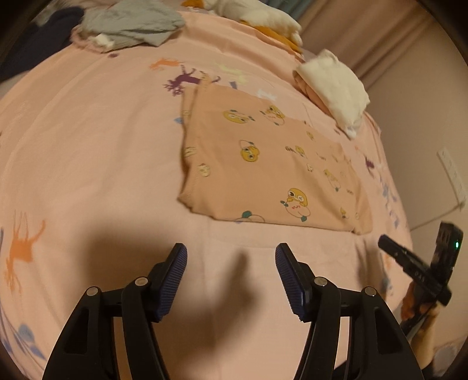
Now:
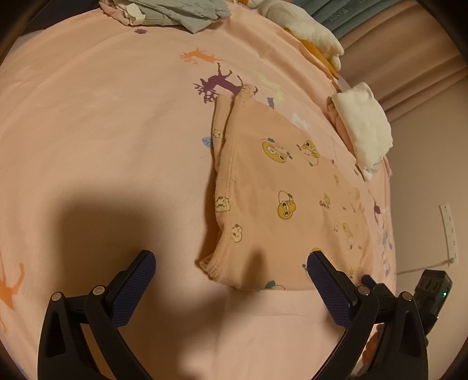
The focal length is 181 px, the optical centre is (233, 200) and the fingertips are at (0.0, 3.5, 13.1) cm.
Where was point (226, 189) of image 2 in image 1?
[192, 142]
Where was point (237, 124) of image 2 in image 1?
[200, 104]
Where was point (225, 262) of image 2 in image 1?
[196, 189]
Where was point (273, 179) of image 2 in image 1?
[233, 134]
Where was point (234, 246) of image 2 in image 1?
[203, 178]
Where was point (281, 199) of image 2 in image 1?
[243, 146]
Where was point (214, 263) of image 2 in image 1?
[186, 191]
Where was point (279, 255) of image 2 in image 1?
[251, 191]
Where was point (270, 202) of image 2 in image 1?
[232, 149]
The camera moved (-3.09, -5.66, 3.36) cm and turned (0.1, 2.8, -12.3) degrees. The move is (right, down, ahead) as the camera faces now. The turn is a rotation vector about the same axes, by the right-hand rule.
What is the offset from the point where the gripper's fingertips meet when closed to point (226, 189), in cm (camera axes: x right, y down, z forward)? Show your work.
In image 1: (192, 142)
Lens distortion: too large to triangulate
Depth by eye ≈ 13.4 cm
Right of the camera = (x - centre x) * depth / focal length = (226 - 233) * 13.4 / 181 = -0.5 cm
Down from the camera = (y - centre y) * depth / focal length = (189 - 200) * 13.4 / 181 = -0.8 cm
Offset = (right, down, depth) - fingertips = (-0.5, -0.8, 13.4) - (0.0, 3.5, 13.1) = (-0.5, -4.3, 0.3) cm
If I closed now, would that point be between the fingertips? no
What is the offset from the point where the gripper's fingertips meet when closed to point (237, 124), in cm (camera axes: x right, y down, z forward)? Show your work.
In image 1: (200, 104)
Lens distortion: too large to triangulate
Depth by eye ≈ 18.3 cm
Right of the camera ≈ 0.5 cm
Down from the camera ≈ -8.1 cm
Offset = (right, down, depth) - fingertips = (0.5, -8.1, 18.3) - (0.0, 3.5, 13.1) = (0.5, -11.6, 5.2) cm
If I closed now, would that point be between the fingertips? no
